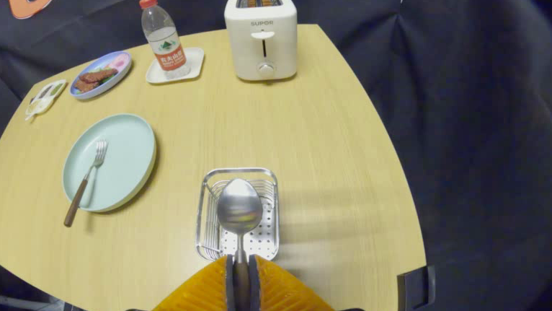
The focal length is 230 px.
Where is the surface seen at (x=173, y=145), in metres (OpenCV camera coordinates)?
(-0.173, -0.020, 0.366)

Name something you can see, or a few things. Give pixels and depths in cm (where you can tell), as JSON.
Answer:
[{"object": "table", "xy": [326, 180], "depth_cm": 33.0}, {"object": "white toaster", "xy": [261, 34], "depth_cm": 32.7}, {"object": "wire cutlery holder", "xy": [266, 237]}, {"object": "patterned plate", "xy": [101, 74], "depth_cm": 45.1}, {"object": "water bottle", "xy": [163, 39]}, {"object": "small white tray", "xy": [194, 64], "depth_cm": 48.3}]

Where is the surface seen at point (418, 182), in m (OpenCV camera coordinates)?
(0.565, 0.116, 0.781)

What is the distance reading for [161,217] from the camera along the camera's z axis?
0.29m

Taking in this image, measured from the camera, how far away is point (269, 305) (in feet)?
0.26

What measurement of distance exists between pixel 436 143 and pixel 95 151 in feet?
3.15

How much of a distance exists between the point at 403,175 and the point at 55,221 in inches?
24.64

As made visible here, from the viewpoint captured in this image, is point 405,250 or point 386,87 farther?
point 386,87

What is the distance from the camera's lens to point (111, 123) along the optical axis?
0.37m

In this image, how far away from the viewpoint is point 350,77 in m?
0.46

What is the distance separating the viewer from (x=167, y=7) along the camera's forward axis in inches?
21.77

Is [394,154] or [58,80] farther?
[58,80]

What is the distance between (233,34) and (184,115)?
0.19m

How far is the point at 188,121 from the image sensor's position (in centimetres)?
39.4

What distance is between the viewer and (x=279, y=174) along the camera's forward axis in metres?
0.34

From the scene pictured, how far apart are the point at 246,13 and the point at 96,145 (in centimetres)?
39.7

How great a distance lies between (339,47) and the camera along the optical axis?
0.79 meters
